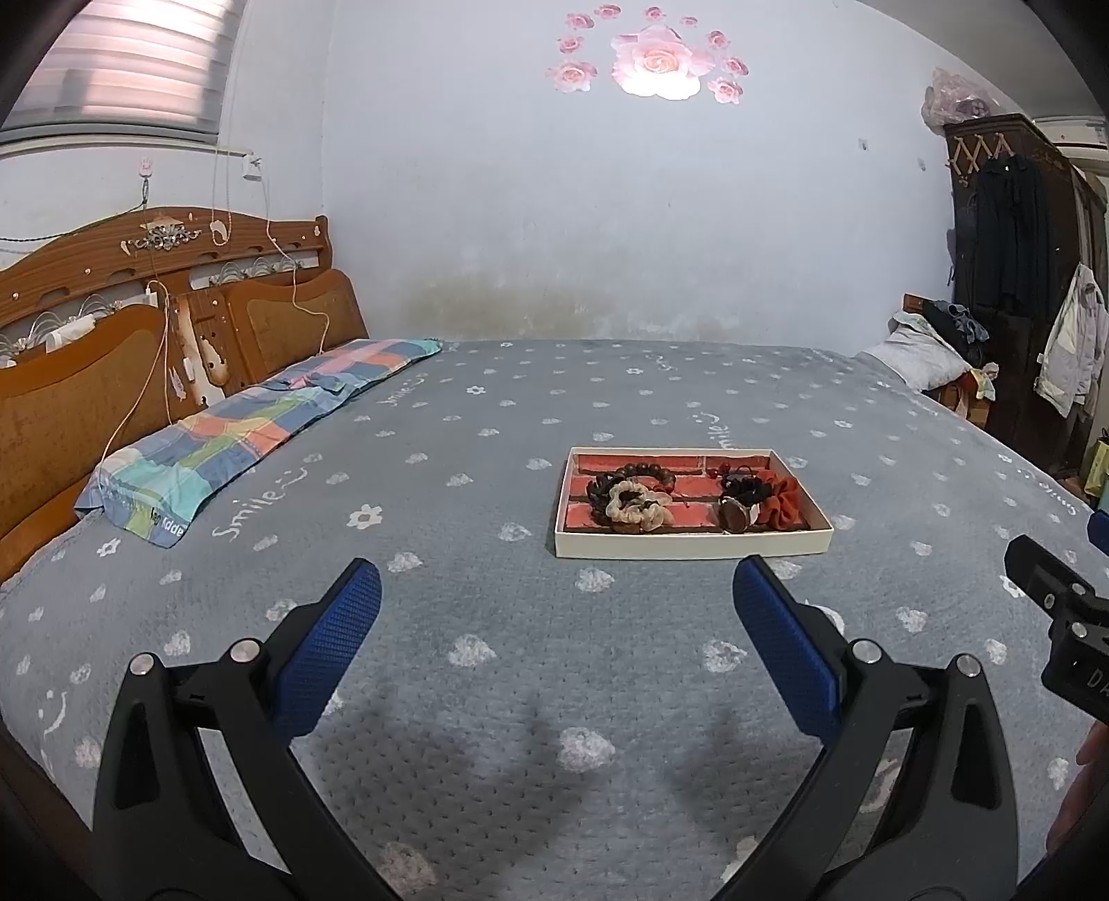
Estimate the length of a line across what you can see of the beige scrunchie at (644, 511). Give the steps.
Physical size ≈ 8.2 cm
Edges: (610, 497), (672, 516)
Size in the image = sqrt((672 - 610)^2 + (516 - 497)^2) = 65 px
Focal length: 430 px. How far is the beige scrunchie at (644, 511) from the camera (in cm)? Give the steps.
Distance from the camera = focal length * physical size / size in the image = 430 * 8.2 / 65 = 54.2 cm
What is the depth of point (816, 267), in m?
1.507
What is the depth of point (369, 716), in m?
0.257
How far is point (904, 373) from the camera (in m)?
1.299
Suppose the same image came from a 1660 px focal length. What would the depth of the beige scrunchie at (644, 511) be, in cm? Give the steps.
Distance from the camera = focal length * physical size / size in the image = 1660 * 8.2 / 65 = 209.4 cm
